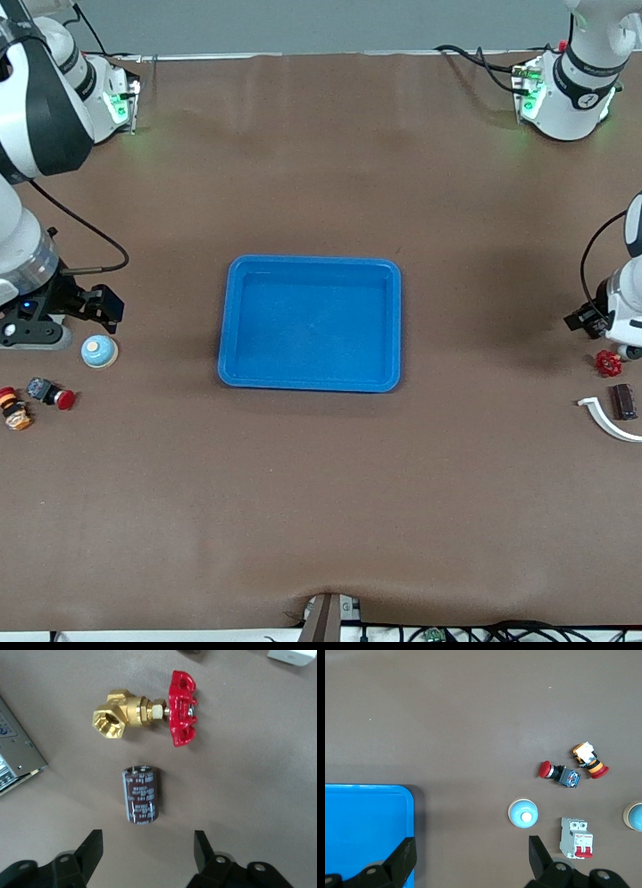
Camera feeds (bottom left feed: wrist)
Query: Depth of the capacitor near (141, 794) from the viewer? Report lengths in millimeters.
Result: About 163 mm from the camera.
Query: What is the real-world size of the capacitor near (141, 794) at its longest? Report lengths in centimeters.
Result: around 5 cm
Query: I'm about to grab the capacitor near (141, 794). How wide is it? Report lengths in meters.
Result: Just about 0.03 m.
